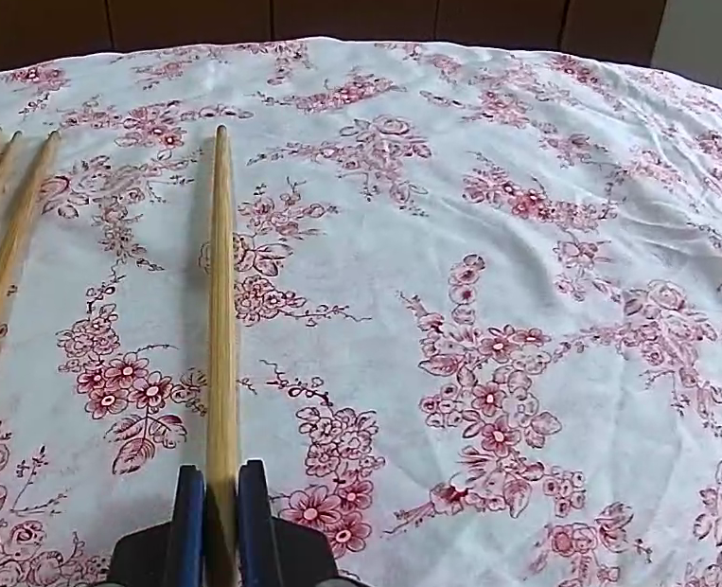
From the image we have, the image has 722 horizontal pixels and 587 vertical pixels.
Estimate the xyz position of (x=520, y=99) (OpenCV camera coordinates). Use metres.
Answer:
(0.091, -0.104, 0.299)

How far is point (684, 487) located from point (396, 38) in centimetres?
141.1

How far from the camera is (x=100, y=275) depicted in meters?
0.169

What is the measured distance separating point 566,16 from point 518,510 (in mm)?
1615

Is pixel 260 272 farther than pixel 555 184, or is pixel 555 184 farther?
pixel 555 184

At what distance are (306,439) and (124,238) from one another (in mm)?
96

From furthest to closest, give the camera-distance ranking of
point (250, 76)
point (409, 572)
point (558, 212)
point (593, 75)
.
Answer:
point (593, 75)
point (250, 76)
point (558, 212)
point (409, 572)

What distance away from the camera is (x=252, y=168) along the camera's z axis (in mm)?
220

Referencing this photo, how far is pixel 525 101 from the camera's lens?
299 millimetres

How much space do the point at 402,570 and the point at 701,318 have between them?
5.88 inches

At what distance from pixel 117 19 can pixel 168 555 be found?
1.359 meters

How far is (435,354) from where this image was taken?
16.4cm

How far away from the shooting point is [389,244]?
0.196m

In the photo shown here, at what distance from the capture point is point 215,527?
0.112m

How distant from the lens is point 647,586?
0.392 feet

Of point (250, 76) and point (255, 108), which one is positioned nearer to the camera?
point (255, 108)

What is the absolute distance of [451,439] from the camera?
14.4 cm

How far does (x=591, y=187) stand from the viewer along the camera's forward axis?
24.5 cm

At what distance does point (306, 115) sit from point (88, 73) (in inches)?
4.86

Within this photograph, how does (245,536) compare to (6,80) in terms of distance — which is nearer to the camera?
(245,536)

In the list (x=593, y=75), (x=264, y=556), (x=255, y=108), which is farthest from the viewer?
(x=593, y=75)

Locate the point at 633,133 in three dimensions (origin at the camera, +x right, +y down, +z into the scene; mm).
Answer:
(157, -89, 296)

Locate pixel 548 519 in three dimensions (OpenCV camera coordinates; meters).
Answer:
(0.048, 0.053, 0.131)
